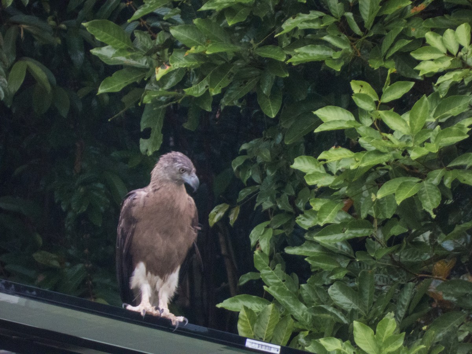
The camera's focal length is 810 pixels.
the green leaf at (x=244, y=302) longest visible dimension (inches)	6
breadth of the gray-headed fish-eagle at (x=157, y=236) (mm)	269
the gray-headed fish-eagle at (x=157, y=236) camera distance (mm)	2791
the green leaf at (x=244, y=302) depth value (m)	2.41
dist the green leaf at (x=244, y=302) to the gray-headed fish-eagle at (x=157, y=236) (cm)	51
